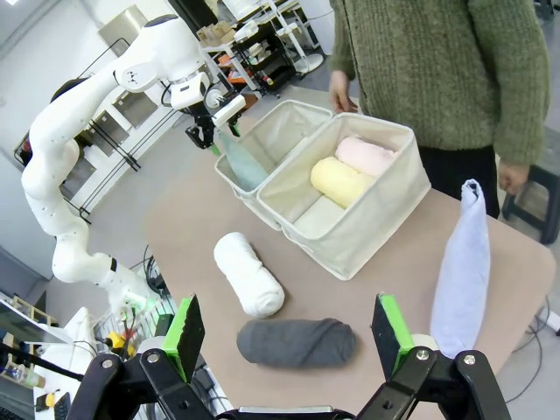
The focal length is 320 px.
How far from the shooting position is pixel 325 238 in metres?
0.502

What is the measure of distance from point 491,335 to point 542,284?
125 millimetres

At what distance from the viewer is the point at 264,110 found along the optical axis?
312.6cm

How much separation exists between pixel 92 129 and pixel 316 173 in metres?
4.094

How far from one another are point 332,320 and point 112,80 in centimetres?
67.5

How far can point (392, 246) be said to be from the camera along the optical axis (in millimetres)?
585

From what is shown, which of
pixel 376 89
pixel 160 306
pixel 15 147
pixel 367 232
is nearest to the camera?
pixel 367 232

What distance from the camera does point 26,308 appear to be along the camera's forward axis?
8.364 feet

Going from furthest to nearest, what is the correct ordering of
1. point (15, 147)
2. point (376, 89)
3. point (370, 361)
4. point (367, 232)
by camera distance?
point (15, 147), point (376, 89), point (367, 232), point (370, 361)

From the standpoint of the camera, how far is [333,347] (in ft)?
1.540

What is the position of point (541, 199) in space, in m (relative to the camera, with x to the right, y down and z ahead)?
(1.287, -0.092, 1.199)

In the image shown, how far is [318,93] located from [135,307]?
8.135 feet

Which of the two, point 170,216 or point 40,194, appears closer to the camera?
point 40,194

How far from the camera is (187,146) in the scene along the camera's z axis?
11.570 ft

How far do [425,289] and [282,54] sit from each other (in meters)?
3.087

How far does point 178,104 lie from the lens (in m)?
0.576

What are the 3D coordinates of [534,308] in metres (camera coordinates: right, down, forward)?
(0.404, 0.145, 0.378)

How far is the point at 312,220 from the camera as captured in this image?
718mm

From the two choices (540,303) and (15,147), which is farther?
(15,147)

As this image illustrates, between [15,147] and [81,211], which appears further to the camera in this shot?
[81,211]

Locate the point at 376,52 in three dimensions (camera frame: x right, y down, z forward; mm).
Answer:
(191, -330, 559)

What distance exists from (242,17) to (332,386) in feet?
10.390

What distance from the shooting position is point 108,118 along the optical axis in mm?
3717
